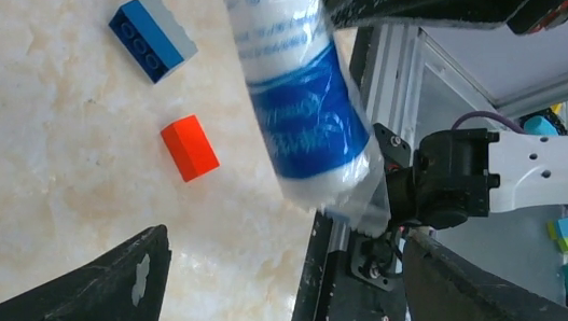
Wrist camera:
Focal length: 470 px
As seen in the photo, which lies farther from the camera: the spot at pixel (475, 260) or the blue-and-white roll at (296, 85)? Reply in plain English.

The spot at pixel (475, 260) is the more distant one.

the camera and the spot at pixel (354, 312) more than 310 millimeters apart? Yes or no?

yes

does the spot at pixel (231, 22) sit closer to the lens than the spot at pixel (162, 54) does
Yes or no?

yes

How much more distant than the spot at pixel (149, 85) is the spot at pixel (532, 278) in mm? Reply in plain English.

The spot at pixel (532, 278) is farther by 313 millimeters.

